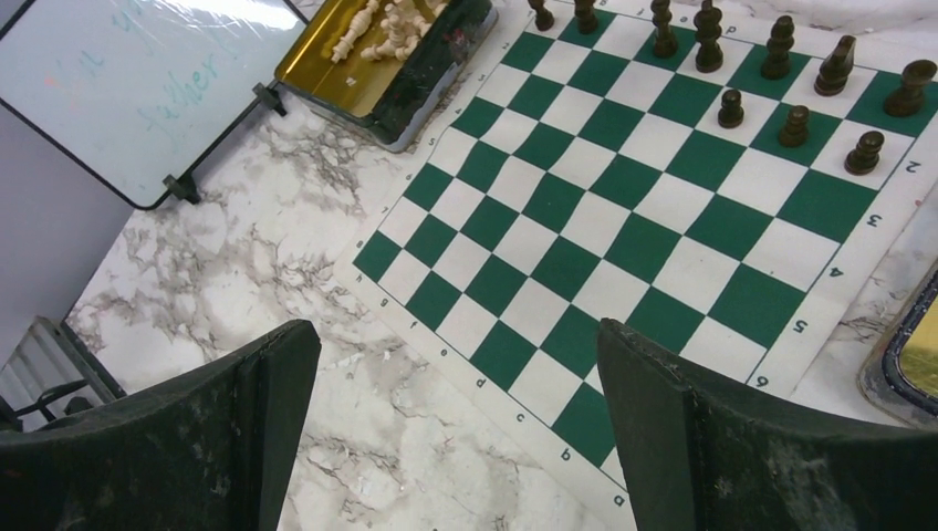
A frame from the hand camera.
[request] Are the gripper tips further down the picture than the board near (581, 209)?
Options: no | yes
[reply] yes
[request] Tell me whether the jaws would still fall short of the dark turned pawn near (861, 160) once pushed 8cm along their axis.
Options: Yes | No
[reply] Yes
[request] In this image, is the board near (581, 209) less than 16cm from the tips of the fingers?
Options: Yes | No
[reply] No
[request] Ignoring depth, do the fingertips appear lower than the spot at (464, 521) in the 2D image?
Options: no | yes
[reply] no
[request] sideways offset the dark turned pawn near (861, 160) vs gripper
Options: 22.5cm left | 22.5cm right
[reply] 22.5cm right
